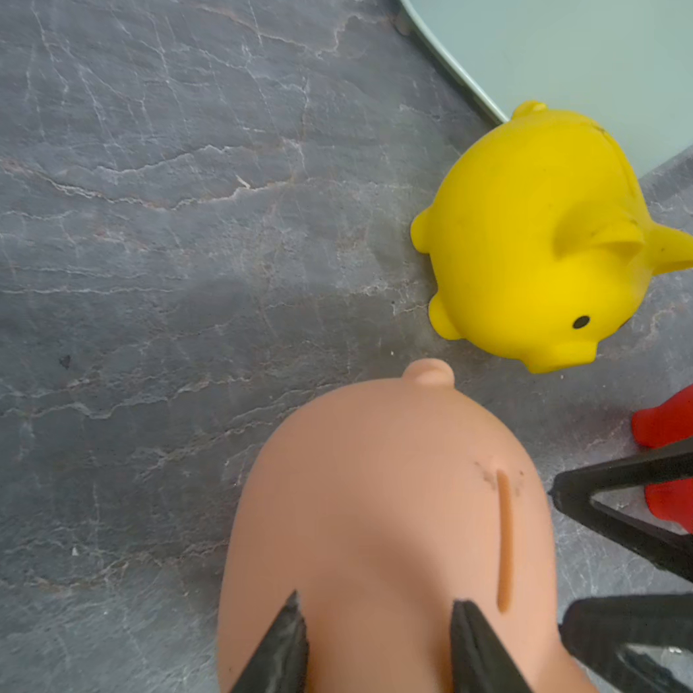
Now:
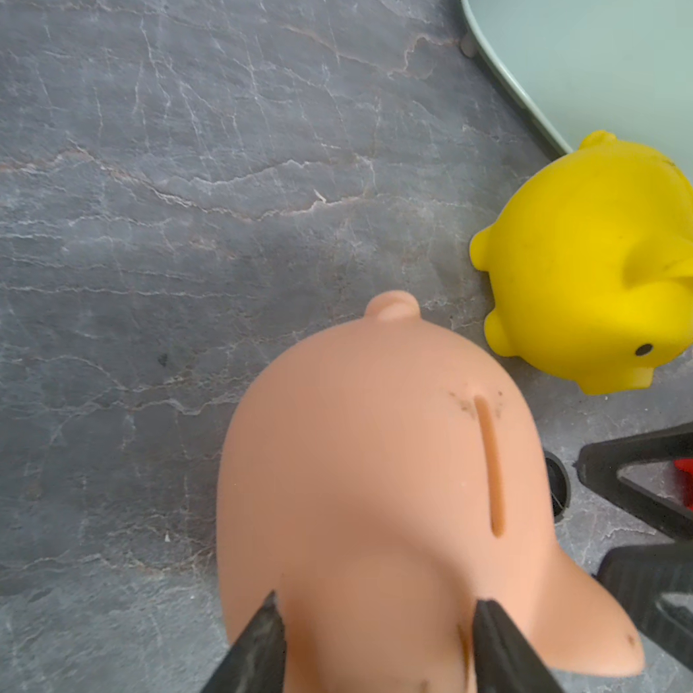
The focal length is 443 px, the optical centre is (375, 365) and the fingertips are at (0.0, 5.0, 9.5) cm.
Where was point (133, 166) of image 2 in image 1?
[26, 156]
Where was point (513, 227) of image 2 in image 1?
[448, 204]
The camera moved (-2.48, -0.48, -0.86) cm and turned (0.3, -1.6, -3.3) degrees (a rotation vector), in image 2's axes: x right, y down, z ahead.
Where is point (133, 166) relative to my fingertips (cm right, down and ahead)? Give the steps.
Match in image 1: (26, 156)
Lens distortion: small
With the camera's turn undone = (26, 156) rotated by (-0.3, 1.6, 3.3) degrees = (59, 144)
Parallax in x = 59 - 133 = -74 px
Pixels from centre = 59 - 375 = -316 px
Depth = (focal length · move right - pixels from centre · move ahead) / parallax = (443 · (-2.48) - (-316) · (-0.86)) / (-74) = (-1098.64 - 271.76) / (-74) = -1370.4 / (-74) = 18.5 cm
Right of the camera ≈ -10.1 cm
Down from the camera ≈ -7.8 cm
From the fingertips = (right, down, depth) - fingertips = (-10.1, -7.8, 18.5) - (0.0, 5.0, 9.5) = (-10.1, -12.8, 9.0) cm
Between the fingers? no
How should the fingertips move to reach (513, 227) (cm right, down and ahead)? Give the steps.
Match in image 1: (448, 204)
Lens distortion: small
With the camera's turn undone = (448, 204) rotated by (-0.3, 1.6, 3.3) degrees = (470, 211)
Parallax in x = 470 - 513 = -43 px
Pixels from centre = 470 - 375 = 95 px
Depth = (focal length · move right - pixels from centre · move ahead) / parallax = (443 · (-2.48) - 95 · (-0.86)) / (-43) = (-1098.64 - (-81.7)) / (-43) = -1016.94 / (-43) = 23.6 cm
Right of the camera ≈ 7.4 cm
Down from the camera ≈ -6.9 cm
From the fingertips = (right, down, depth) - fingertips = (7.4, -6.9, 23.6) - (0.0, 5.0, 9.5) = (7.4, -11.9, 14.1) cm
Between the fingers? no
